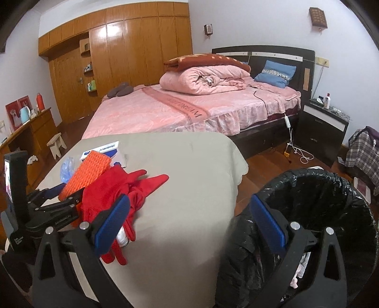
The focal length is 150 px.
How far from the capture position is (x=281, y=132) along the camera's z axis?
1117mm

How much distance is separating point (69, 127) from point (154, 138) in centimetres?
346.9

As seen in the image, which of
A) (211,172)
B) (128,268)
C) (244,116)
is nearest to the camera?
(128,268)

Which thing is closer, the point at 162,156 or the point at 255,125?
the point at 162,156

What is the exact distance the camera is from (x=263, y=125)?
3.308 feet

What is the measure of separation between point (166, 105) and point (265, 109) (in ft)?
2.344

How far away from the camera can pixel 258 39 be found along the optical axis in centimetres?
133.2

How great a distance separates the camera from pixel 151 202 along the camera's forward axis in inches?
9.08

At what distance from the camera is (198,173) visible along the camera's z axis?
0.283m

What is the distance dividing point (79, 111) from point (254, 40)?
3.929 meters

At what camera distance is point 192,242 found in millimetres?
172

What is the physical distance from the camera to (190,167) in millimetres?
298

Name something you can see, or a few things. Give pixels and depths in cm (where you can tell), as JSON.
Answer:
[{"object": "dark nightstand", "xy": [322, 128]}, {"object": "plaid bag", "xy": [362, 151]}, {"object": "orange foam net", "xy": [91, 170]}, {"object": "red gloves", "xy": [118, 187], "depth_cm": 19.8}, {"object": "wooden cabinet", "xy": [35, 132]}, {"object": "beige cloth", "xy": [189, 166], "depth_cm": 30.2}]

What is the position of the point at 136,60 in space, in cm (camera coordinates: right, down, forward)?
(-114.3, -199.6, 243.1)

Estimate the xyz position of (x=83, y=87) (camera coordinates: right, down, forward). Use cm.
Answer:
(-255.1, -162.1, 248.0)

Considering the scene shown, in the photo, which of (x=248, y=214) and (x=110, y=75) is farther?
(x=110, y=75)

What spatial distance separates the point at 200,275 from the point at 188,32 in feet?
12.588

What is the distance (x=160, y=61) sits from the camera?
8.762 ft
